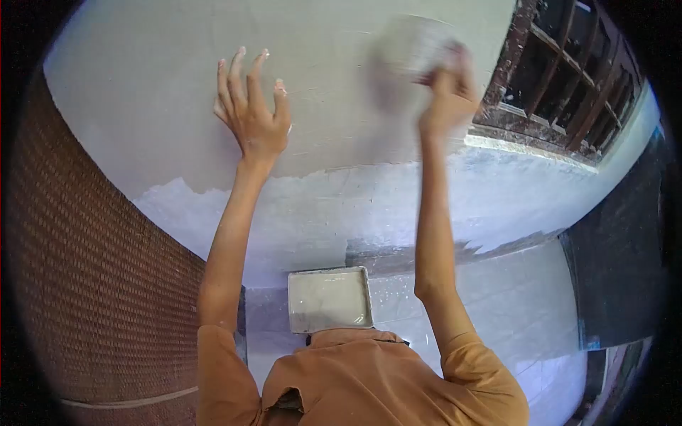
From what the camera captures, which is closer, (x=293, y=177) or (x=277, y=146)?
(x=277, y=146)

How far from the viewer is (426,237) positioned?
308 millimetres

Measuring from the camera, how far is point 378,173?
48.5 cm

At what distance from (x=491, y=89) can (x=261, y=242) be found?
0.854m

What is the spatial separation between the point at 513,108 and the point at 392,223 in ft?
1.742

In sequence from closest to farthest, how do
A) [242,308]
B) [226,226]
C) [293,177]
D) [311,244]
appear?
[226,226] < [293,177] < [311,244] < [242,308]

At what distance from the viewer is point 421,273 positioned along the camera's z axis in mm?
322

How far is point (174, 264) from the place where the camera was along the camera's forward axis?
79.8 cm

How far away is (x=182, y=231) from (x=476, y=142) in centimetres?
85.7

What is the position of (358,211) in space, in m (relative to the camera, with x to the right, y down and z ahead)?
(0.053, -0.019, 0.636)

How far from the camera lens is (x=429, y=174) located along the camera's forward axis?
27.1 cm

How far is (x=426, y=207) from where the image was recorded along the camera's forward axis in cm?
29.7

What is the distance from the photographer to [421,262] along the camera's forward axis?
32.2 centimetres

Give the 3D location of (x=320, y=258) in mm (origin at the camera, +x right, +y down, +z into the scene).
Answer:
(-91, 180, 963)

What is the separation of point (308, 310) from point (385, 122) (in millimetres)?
828

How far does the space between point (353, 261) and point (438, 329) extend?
83.5cm

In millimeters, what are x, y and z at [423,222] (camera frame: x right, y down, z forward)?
(123, 6, 308)

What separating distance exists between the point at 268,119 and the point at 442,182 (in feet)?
0.780

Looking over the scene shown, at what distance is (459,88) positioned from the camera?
0.677ft

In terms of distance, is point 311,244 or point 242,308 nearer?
point 311,244

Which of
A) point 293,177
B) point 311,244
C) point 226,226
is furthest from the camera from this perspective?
point 311,244

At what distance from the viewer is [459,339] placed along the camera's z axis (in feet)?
0.710
